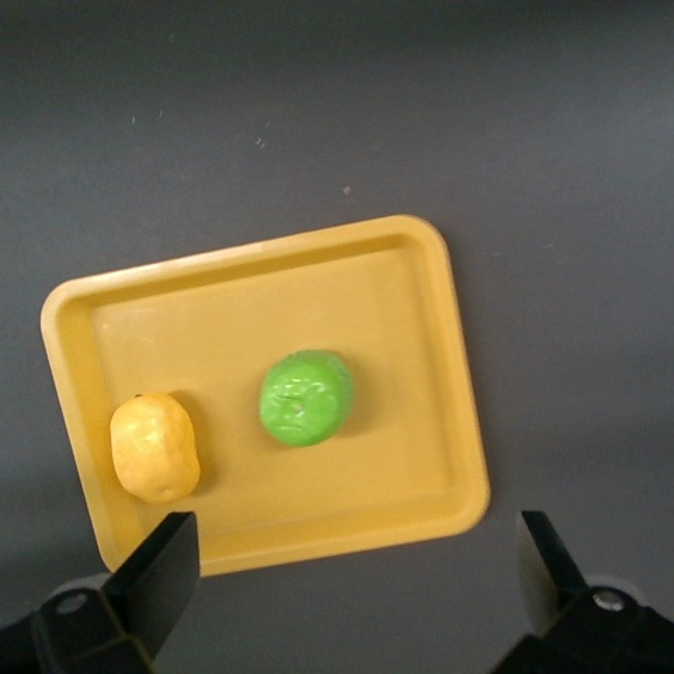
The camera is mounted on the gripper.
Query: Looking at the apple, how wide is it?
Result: 2.7in
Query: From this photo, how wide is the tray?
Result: 12.6in
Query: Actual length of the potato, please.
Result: 3.4in
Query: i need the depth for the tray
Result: 17.4in
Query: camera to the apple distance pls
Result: 15.1in
